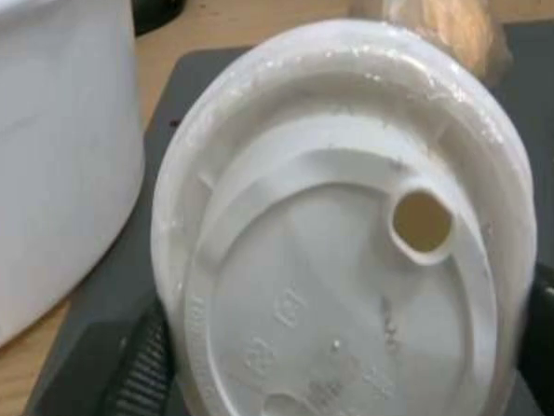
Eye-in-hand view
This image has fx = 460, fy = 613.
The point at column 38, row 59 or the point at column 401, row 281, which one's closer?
the point at column 401, row 281

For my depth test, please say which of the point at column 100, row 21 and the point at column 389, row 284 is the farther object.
the point at column 100, row 21

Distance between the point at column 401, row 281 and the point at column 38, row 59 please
119 millimetres

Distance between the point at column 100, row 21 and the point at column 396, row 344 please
131 millimetres

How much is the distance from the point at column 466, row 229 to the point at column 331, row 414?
46 millimetres

